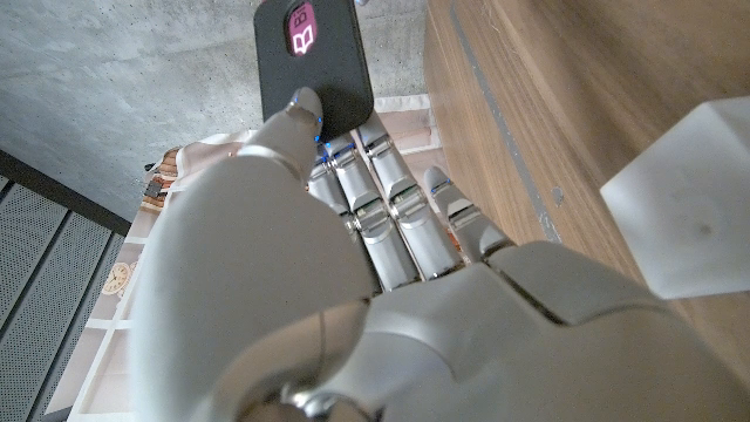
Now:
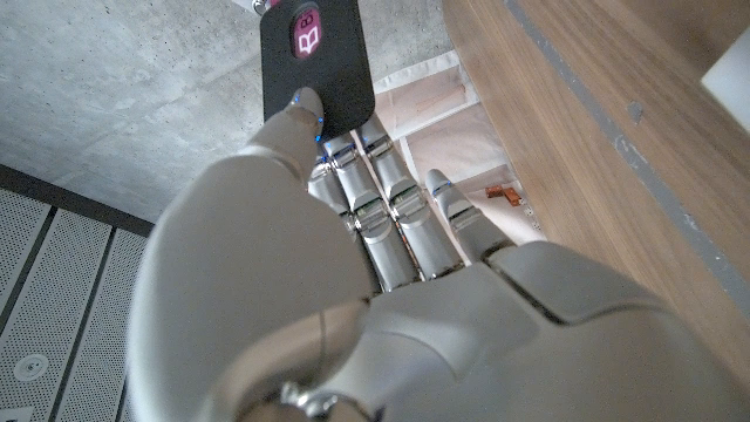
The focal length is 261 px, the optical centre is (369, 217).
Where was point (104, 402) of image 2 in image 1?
out of view
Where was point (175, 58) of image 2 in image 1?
[136, 15]
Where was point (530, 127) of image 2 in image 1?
[478, 183]
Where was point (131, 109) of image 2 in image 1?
[68, 54]
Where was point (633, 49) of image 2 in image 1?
[561, 143]
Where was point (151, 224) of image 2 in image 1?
[66, 188]
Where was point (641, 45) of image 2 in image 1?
[568, 141]
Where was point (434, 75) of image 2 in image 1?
[405, 112]
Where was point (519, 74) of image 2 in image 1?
[476, 134]
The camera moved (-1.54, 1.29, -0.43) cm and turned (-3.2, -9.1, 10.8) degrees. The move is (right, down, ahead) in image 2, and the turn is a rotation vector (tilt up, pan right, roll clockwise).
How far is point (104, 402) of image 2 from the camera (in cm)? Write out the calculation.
In image 1: out of view, so can't triangulate
Depth ≈ 98.2 cm
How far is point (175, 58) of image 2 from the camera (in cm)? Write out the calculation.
In image 1: (136, 15)
Lens distortion: small, but non-square pixels can throw off triangulation
Depth ≈ 71.5 cm
